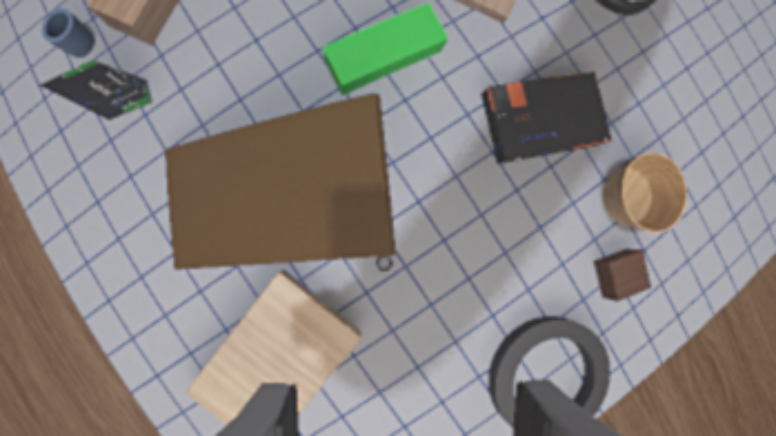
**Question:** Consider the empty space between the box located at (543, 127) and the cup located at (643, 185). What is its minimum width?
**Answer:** ~2.3 centimetres.

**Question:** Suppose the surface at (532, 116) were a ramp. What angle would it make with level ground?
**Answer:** ~0°.

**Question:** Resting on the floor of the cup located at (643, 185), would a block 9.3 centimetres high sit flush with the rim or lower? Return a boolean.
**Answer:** False

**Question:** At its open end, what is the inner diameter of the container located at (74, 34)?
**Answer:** ~2.4 centimetres.

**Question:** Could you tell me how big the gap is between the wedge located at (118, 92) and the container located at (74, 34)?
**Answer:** ~4.7 centimetres.

